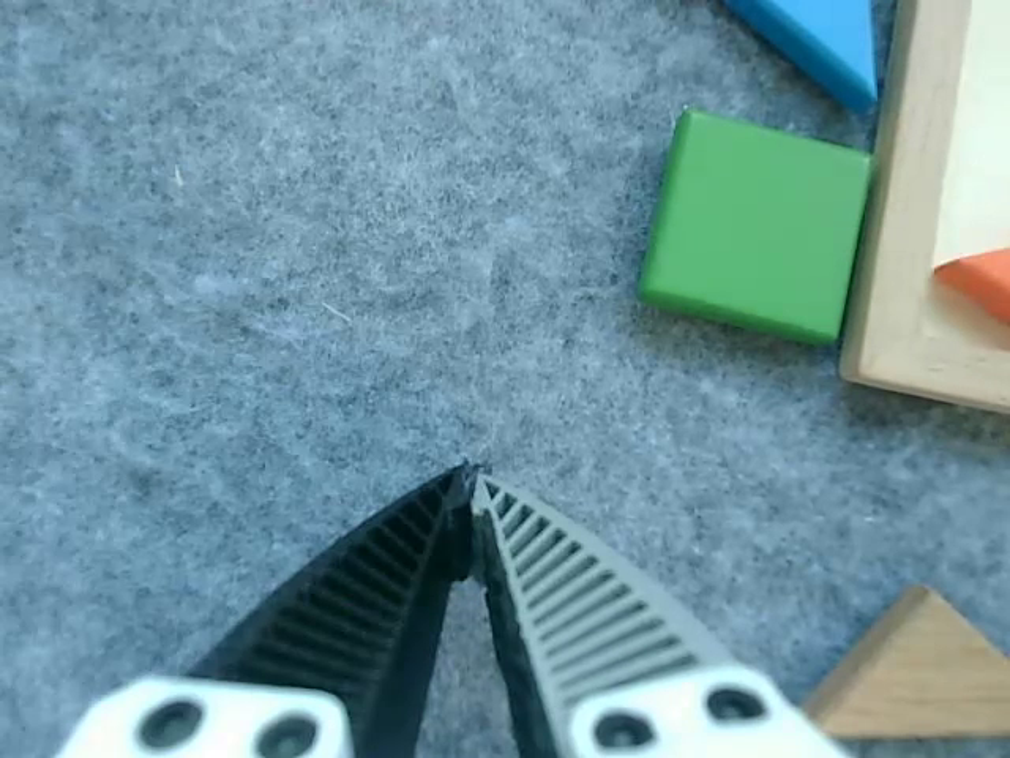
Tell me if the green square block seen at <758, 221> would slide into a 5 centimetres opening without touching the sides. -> yep
